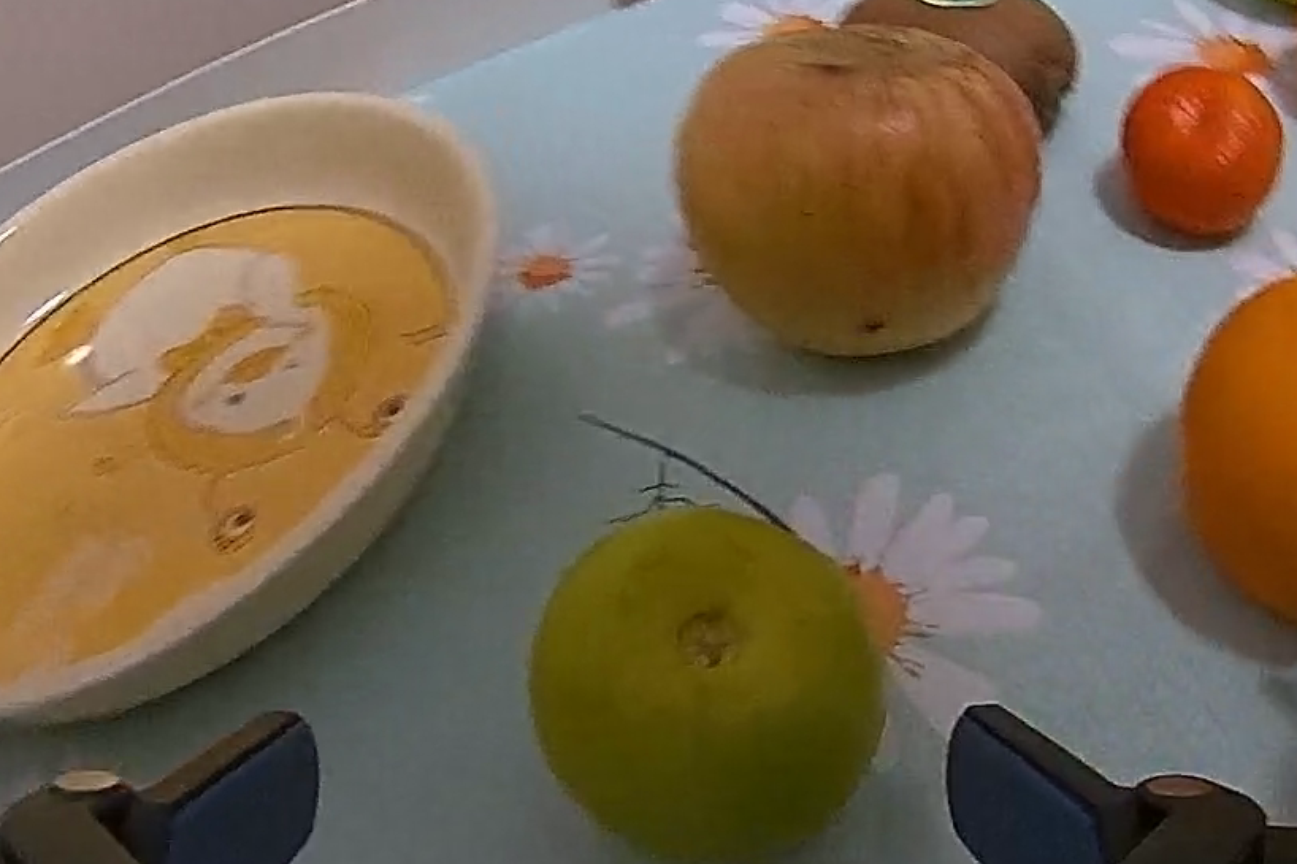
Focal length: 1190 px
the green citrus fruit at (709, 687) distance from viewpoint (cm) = 15
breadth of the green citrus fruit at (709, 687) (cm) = 5
